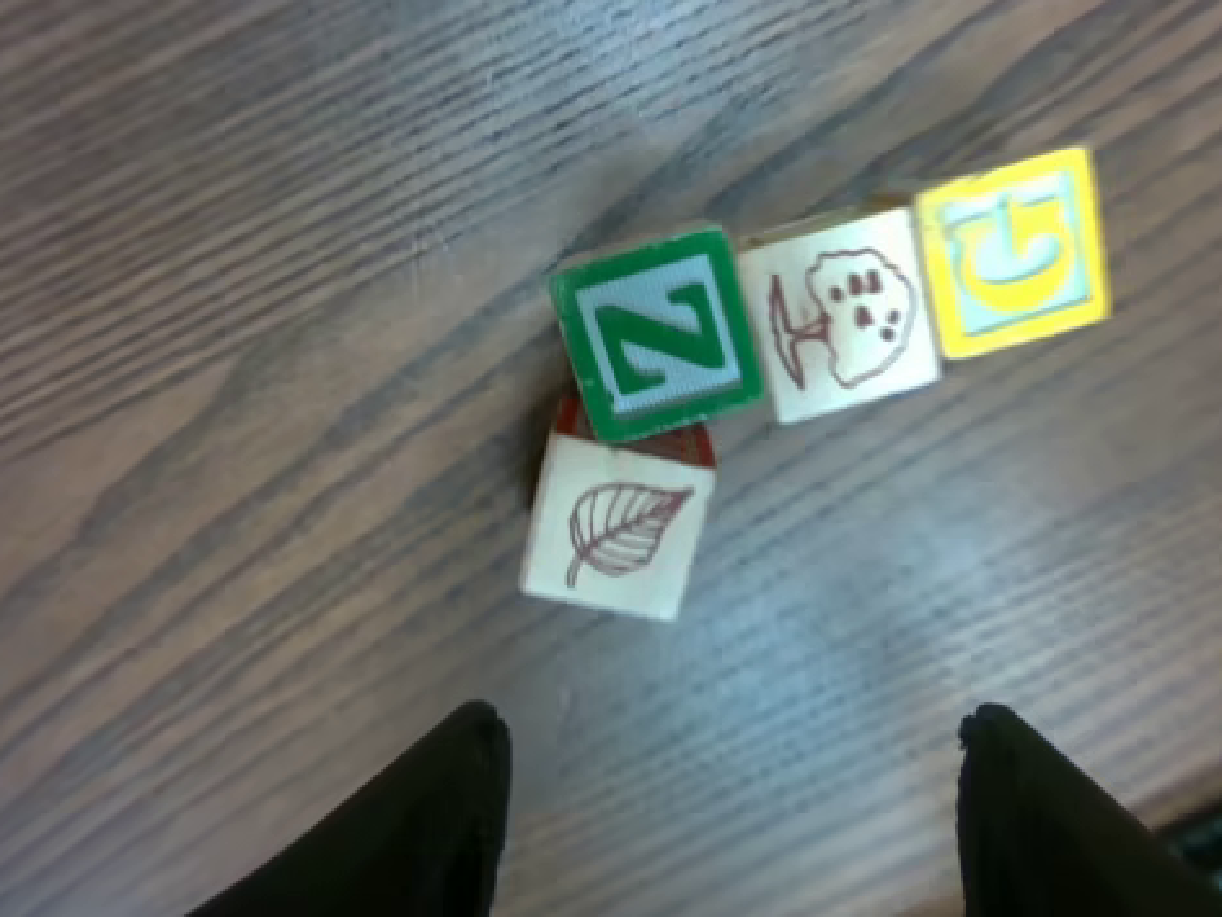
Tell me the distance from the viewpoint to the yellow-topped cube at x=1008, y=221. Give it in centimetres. 13.8 centimetres.
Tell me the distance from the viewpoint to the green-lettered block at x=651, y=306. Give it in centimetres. 13.7 centimetres.
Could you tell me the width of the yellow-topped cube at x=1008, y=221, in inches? 1.2 inches.
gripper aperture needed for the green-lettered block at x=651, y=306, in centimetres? 2.9 centimetres.
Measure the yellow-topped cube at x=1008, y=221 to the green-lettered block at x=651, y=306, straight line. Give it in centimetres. 6.1 centimetres.
